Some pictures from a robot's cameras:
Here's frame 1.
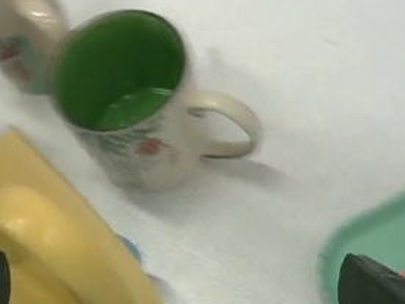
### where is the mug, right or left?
left

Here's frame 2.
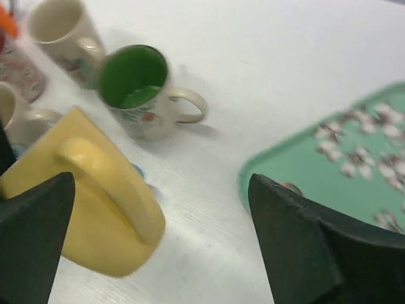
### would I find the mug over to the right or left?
left

